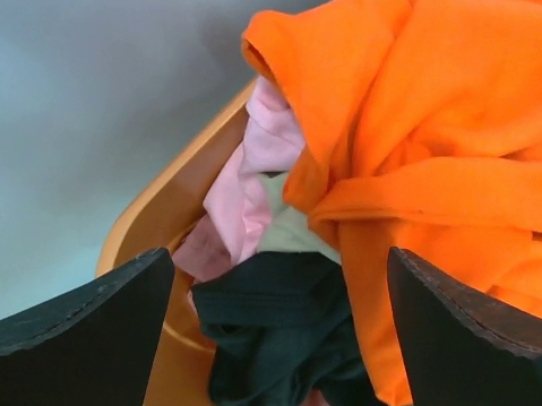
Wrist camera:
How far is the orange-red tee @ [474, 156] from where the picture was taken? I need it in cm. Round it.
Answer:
15
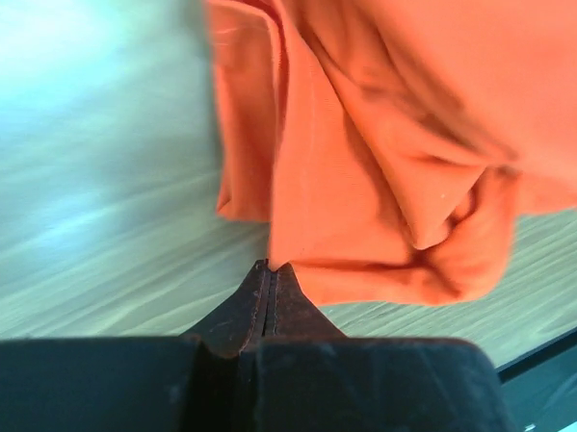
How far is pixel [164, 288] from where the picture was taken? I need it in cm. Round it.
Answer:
16
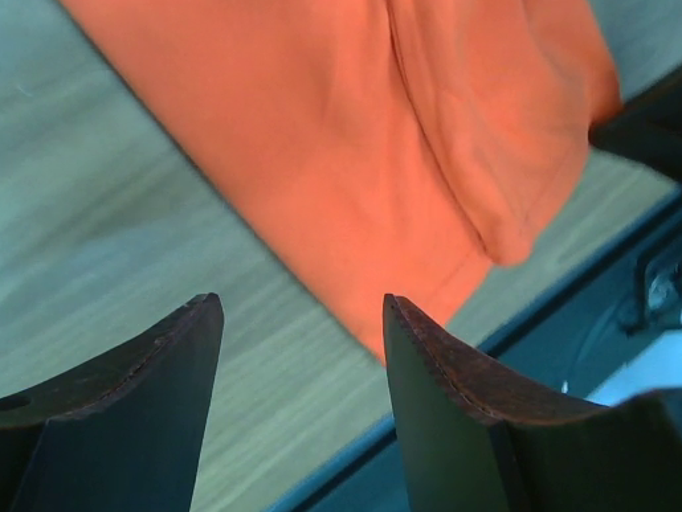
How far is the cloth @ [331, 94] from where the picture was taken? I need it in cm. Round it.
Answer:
19
